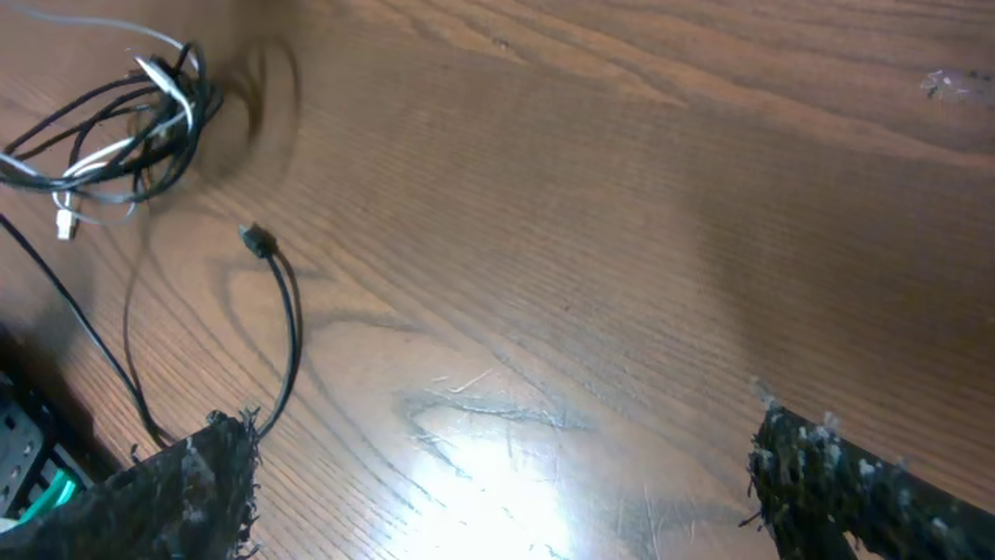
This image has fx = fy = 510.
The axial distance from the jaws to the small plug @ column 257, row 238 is 27.5 centimeters.
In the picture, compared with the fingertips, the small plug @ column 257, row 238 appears higher.
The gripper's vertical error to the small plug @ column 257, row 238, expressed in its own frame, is 5.7 centimeters down.
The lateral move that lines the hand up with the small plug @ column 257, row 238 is 17.5 centimeters to the left.
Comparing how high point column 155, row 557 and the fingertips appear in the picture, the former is lower.
